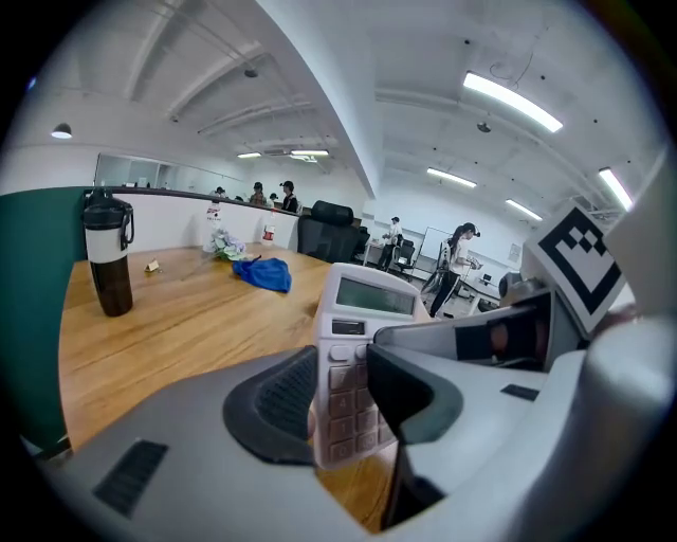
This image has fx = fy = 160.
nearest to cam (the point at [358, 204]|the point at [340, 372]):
point at [340, 372]
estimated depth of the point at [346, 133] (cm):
156
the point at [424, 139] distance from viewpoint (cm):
255
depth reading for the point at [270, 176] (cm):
482
